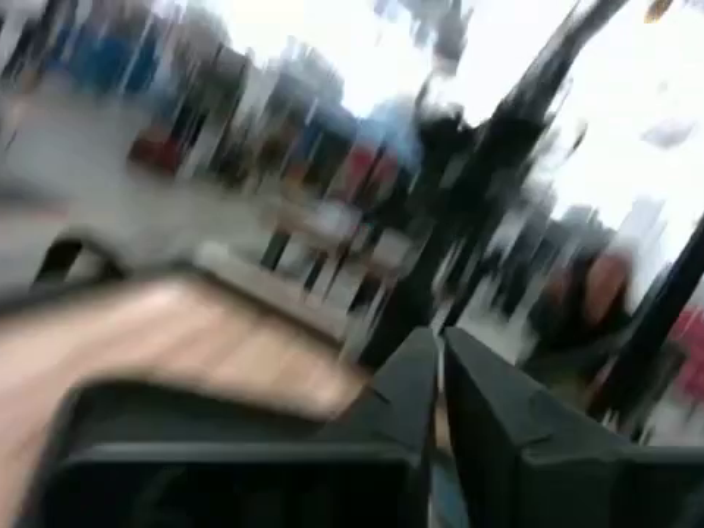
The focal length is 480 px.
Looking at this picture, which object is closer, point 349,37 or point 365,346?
point 365,346

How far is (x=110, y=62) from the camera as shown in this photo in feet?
16.81

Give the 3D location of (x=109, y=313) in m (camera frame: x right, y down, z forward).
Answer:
(-0.292, 0.060, 0.604)

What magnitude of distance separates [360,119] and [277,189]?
117.9 centimetres

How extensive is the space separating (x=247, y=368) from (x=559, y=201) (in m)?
3.63

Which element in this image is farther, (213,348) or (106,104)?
(106,104)

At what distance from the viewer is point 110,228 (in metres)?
3.33

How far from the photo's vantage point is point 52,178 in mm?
3718

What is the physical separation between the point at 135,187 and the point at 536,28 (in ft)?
12.92

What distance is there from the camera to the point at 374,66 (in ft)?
16.15

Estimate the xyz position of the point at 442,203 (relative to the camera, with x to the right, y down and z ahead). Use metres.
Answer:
(0.087, -0.058, 0.447)

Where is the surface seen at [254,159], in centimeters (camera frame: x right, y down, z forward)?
(-104.2, -113.9, 529.6)

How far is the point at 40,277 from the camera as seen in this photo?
0.65 metres

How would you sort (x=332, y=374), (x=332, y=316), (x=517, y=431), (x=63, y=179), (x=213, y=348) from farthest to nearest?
(x=63, y=179), (x=332, y=316), (x=332, y=374), (x=213, y=348), (x=517, y=431)

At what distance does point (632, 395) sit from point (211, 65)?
5.30m

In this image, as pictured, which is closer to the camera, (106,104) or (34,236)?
(34,236)

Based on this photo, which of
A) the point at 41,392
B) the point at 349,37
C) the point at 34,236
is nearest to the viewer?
the point at 41,392

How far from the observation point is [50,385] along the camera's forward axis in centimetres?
44.4

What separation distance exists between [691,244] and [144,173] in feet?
17.25

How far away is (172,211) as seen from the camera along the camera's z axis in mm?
4274

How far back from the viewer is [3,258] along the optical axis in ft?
7.78

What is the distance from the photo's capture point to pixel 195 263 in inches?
33.35

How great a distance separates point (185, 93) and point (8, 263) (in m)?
3.37
